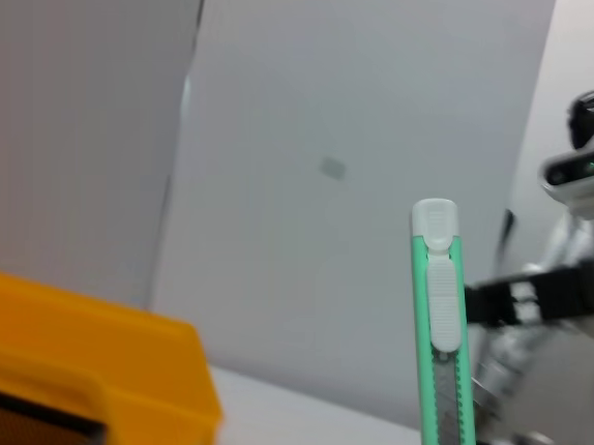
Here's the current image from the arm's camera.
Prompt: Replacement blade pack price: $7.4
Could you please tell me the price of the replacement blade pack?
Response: $7.4

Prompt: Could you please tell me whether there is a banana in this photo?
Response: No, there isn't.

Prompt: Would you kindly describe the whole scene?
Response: A mint green and white utility knife stands out in fairly sharp focus at the lower right. A blurry orange-yellow plastic object sits at the lower left, with large pale grey panels behind. Blurred black and silver equipment is visible along the right edge.

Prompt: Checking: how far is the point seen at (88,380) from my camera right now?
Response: roughly 330 mm

